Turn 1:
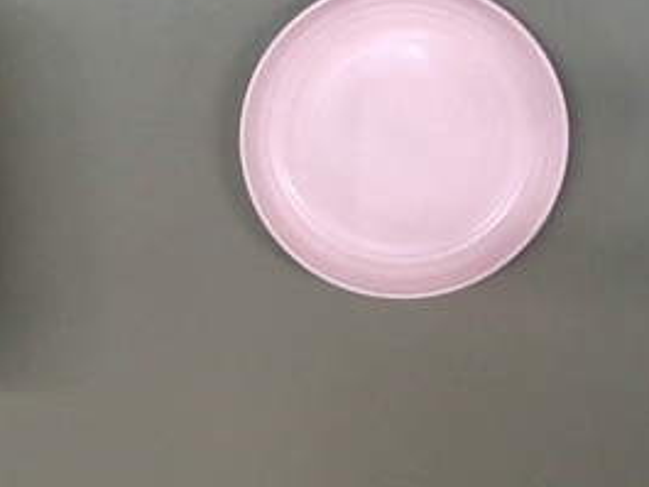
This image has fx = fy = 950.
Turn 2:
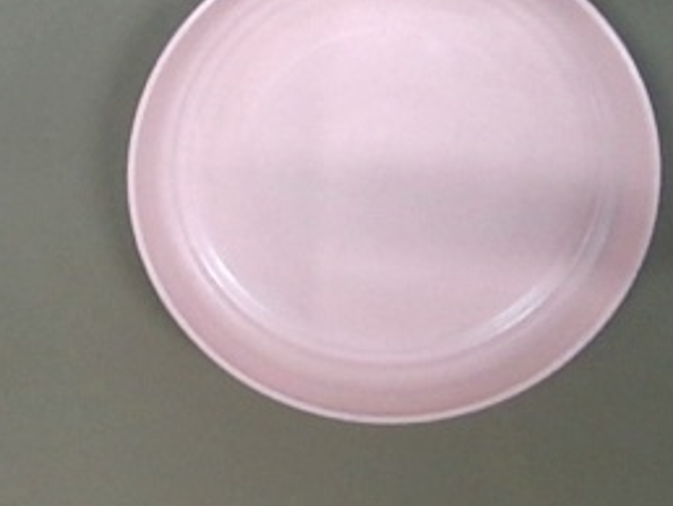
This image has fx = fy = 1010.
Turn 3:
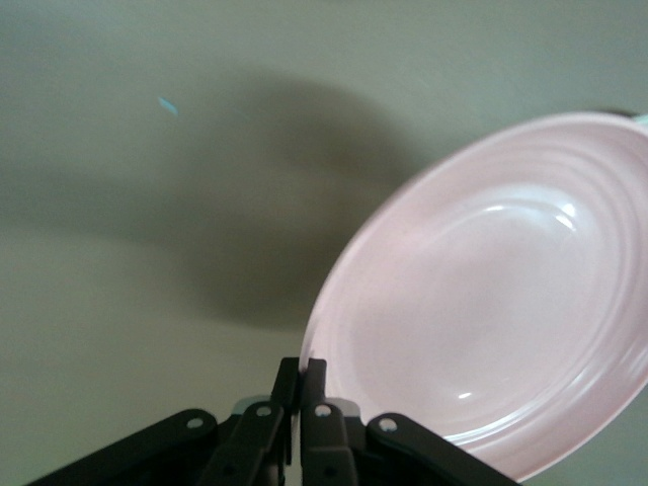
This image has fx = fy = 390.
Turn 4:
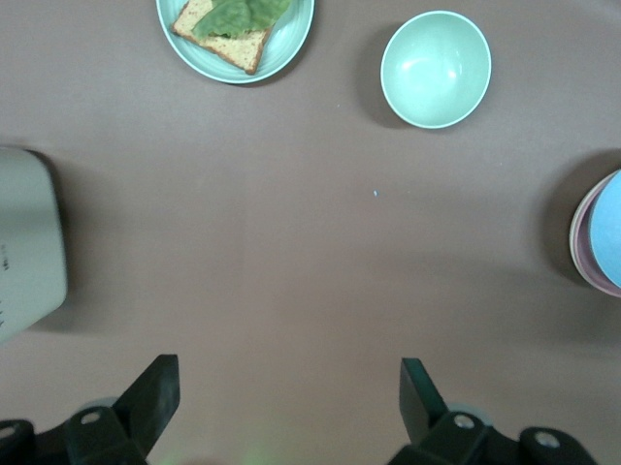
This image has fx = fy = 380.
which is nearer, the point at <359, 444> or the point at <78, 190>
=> the point at <78, 190>
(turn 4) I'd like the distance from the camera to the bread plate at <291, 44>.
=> 48.6 cm
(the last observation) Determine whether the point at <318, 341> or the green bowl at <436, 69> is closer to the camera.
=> the green bowl at <436, 69>
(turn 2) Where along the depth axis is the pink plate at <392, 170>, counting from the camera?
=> 40.3 cm
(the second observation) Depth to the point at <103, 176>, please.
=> 40.8 cm
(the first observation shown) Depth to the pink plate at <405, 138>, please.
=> 59.5 cm
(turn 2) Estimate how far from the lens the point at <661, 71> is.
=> 39.0 cm
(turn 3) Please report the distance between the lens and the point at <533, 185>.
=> 16.3 cm
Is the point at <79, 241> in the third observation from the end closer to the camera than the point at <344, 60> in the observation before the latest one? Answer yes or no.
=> no
